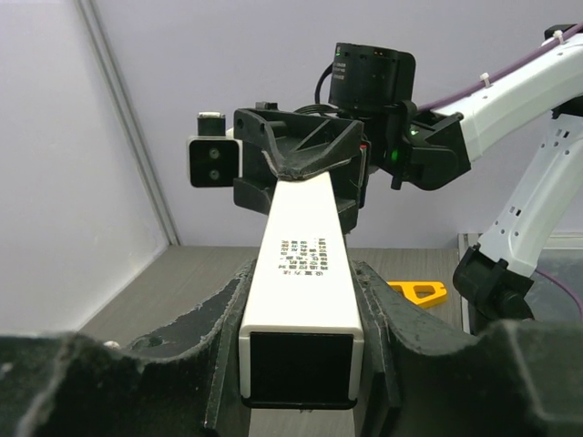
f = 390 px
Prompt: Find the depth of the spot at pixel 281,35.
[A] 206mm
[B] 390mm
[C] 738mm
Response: [C]

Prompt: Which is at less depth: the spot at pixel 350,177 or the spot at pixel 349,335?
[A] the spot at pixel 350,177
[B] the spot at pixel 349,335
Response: [B]

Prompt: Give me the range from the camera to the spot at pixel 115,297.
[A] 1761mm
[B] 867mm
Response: [B]

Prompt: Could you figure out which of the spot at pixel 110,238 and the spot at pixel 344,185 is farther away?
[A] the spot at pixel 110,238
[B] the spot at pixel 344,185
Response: [A]

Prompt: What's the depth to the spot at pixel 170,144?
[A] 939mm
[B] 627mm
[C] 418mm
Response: [A]

